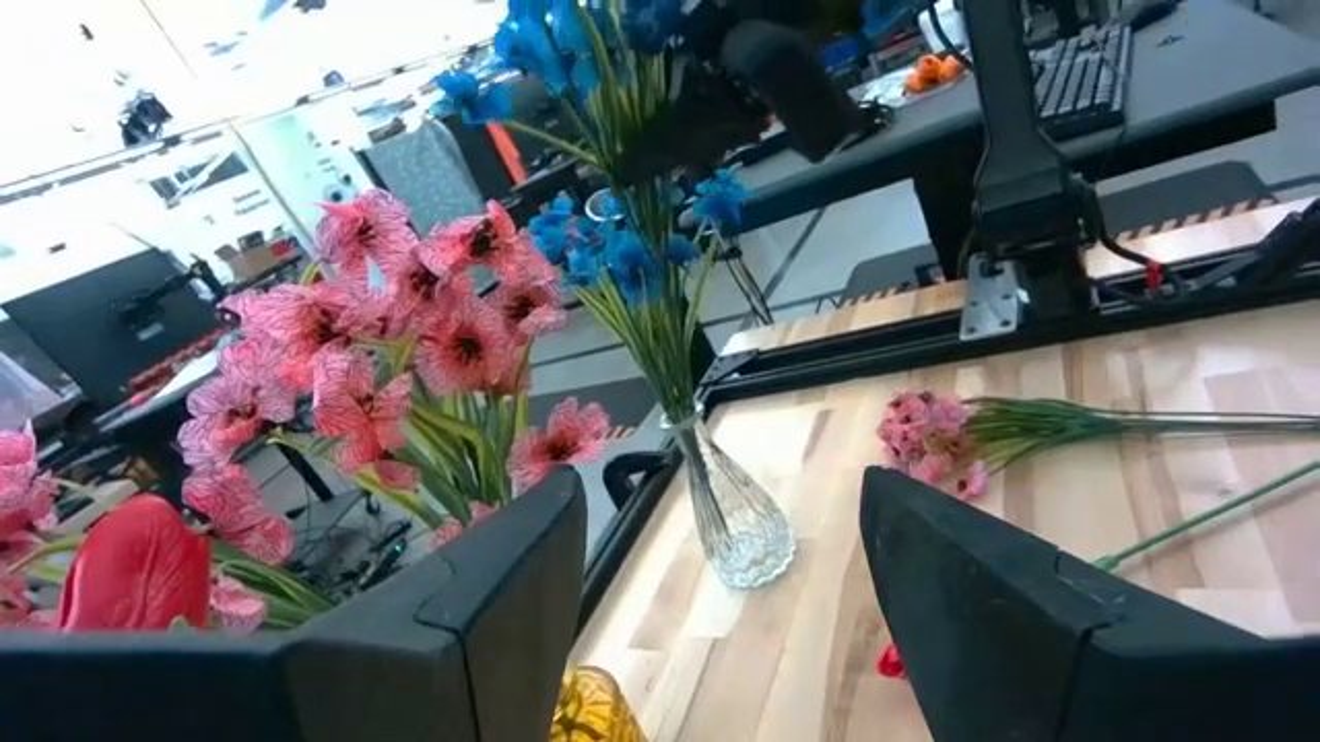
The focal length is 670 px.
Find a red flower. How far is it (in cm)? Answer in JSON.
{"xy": [465, 353], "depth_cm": 19.9}
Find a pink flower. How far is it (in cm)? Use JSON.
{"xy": [570, 444], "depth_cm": 20.8}
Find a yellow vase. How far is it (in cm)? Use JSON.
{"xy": [588, 699], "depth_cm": 37.0}
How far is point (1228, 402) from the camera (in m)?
0.447
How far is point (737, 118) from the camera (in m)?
0.335
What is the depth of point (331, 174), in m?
5.201
